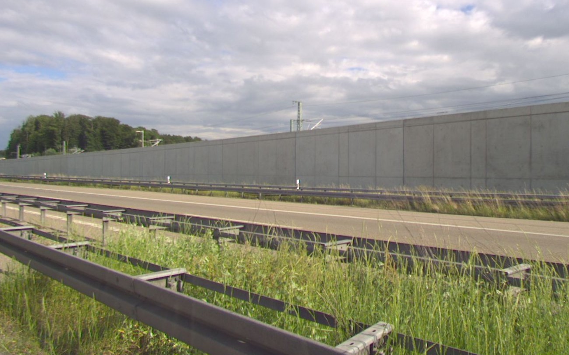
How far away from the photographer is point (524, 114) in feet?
72.3

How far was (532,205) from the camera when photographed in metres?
16.6

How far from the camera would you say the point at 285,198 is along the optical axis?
93.9 ft

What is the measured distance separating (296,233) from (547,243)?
604 centimetres

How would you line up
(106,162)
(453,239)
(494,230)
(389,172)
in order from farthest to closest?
(106,162), (389,172), (494,230), (453,239)

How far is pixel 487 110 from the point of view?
2350 centimetres

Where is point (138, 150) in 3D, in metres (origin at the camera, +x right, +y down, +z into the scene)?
(-16.93, -3.10, 53.32)

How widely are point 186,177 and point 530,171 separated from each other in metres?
33.6

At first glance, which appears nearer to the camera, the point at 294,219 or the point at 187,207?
the point at 294,219

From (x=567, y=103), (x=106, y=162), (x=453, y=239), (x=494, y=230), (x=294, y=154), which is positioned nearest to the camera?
(x=453, y=239)

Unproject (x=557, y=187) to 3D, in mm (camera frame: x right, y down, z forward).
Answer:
(13818, 510, 20880)

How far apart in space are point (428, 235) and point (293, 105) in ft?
177

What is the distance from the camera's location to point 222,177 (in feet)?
138

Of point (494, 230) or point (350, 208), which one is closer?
point (494, 230)

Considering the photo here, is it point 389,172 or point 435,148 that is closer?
point 435,148

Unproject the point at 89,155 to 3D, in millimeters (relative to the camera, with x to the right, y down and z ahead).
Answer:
(-26079, -2972, 62083)

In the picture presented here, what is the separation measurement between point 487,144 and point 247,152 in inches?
854

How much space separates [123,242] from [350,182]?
22.4 m

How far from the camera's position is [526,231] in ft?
38.1

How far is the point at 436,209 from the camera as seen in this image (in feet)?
63.3

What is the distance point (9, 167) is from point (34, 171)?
34.7 ft

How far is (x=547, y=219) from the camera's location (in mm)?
15673

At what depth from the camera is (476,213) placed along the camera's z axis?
17856 mm
